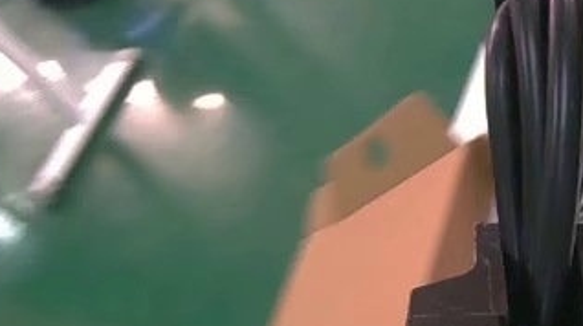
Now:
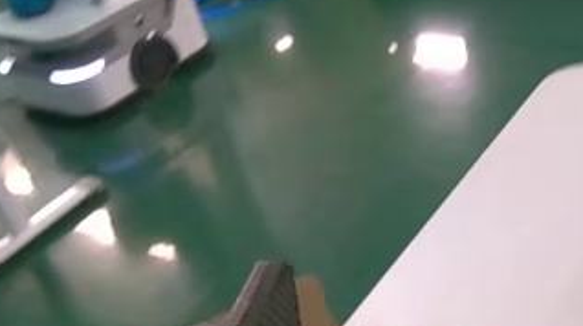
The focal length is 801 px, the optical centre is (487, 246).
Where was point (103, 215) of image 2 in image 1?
[147, 82]
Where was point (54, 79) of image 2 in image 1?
out of view
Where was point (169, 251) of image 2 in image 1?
[218, 100]
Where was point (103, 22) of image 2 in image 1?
out of view
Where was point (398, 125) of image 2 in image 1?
out of view
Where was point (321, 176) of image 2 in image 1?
out of view
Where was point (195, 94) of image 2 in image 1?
out of view
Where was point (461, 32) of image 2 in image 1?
out of view
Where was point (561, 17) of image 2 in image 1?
out of view
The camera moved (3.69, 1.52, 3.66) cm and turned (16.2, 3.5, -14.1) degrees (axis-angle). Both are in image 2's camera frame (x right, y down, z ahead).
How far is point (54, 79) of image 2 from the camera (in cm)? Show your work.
Same point in image 1: out of view, so can't triangulate
Depth by eye ≈ 223.7 cm
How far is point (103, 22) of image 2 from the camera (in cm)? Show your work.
Same point in image 1: out of view, so can't triangulate
Depth by eye ≈ 224.9 cm
